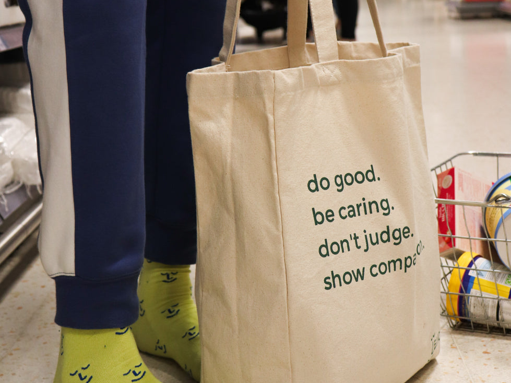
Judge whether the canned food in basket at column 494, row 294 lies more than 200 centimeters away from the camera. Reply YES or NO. NO
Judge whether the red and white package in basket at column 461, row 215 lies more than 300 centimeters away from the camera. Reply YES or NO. NO
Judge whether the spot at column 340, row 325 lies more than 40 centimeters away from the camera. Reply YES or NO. YES
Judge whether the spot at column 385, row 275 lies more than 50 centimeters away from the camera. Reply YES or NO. YES
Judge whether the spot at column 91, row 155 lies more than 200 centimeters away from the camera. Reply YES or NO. NO
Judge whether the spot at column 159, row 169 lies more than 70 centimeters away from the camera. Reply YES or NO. YES
